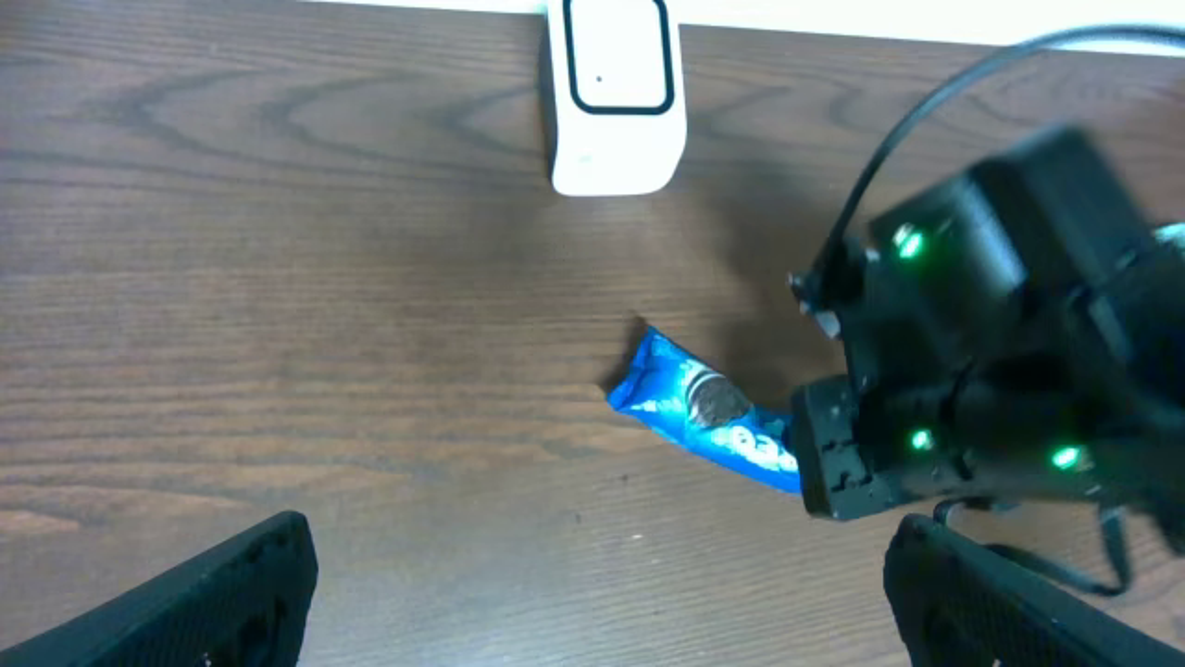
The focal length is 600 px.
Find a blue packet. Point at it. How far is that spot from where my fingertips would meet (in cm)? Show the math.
Where the fingertips would meet: at (591, 547), depth: about 9.5 cm
Blue packet: at (673, 391), depth: about 36.1 cm
Ahead = object depth - fingertip depth = 36.1 - 9.5 = 26.6 cm
Right of the fingertips: about 4.6 cm
Down from the fingertips: about 0.0 cm
Straight-line distance = sqrt(ahead^2 + right^2 + down^2) = sqrt(26.6^2 + 4.6^2 + 0.0^2) = 27.0 cm
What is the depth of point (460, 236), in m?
0.40
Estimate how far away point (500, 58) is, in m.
0.46
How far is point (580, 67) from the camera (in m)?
0.38
